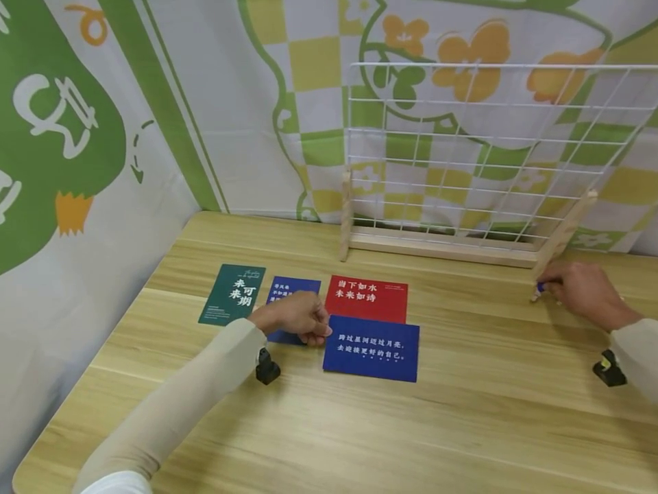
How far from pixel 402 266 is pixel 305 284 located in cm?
19.1

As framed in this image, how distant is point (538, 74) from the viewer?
41.3 centimetres

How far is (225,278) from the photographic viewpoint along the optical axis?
2.152 feet

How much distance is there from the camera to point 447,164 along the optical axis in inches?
20.36

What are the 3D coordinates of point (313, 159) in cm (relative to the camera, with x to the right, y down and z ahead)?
(-2.8, -17.3, 59.5)

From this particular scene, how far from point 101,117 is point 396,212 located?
555 millimetres

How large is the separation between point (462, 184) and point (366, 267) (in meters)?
0.237

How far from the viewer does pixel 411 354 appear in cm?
52.7

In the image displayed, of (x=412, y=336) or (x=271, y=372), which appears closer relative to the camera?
(x=271, y=372)

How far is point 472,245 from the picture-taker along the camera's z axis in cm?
64.7

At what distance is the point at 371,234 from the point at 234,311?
31.0cm

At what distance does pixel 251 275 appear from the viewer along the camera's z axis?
658 mm

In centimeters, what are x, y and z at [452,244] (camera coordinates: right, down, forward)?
(23.5, -0.5, 65.6)

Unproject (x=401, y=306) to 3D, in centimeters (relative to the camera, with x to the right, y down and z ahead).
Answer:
(12.7, 11.7, 59.8)

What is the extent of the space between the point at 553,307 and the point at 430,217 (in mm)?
266

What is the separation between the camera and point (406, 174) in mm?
607

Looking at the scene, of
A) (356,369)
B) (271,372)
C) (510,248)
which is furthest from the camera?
(510,248)

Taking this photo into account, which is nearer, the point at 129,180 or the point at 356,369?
the point at 356,369

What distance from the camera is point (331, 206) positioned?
2.302ft

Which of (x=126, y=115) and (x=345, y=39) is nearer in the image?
(x=345, y=39)

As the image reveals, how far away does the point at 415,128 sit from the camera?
1.700ft

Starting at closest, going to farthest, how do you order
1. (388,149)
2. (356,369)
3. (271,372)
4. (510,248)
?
(271,372), (356,369), (388,149), (510,248)

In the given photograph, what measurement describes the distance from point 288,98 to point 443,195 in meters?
0.320
